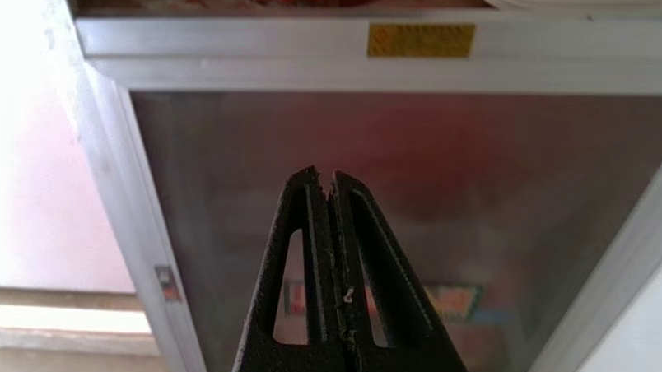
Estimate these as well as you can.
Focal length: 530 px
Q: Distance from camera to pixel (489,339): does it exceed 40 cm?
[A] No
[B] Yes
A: [B]
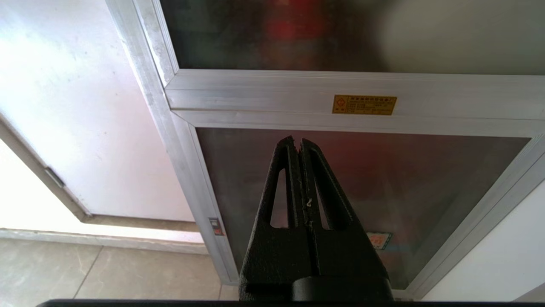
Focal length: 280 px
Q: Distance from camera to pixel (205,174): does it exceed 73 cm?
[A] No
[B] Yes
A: [A]
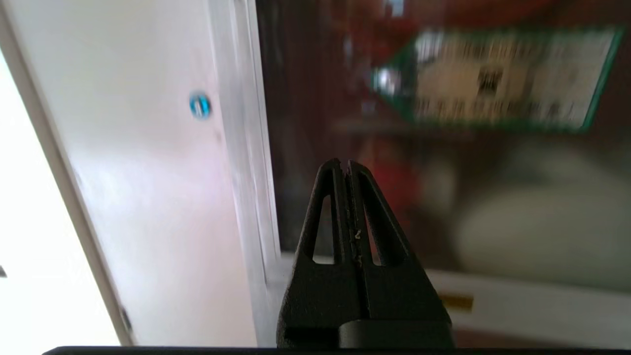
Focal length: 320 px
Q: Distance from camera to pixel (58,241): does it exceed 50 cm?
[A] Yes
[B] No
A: [A]
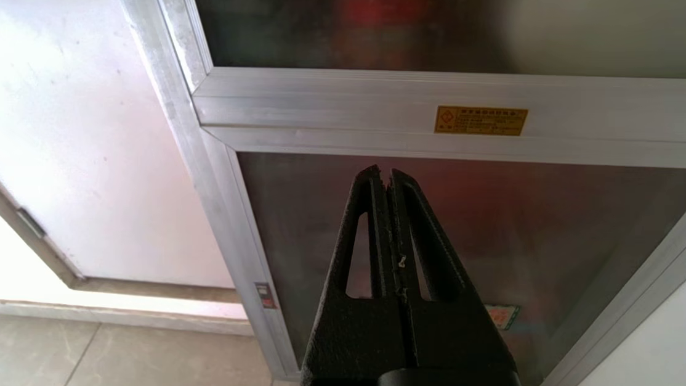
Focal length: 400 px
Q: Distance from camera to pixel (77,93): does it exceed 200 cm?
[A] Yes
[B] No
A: [B]
